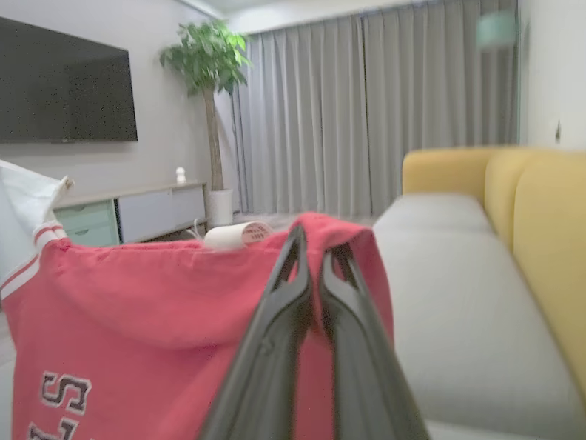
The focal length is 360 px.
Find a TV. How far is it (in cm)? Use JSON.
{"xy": [30, 76], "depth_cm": 213.6}
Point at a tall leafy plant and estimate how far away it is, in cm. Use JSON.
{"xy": [204, 59], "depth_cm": 329.4}
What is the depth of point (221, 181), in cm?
372.8
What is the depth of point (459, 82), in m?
3.35
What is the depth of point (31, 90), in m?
2.14
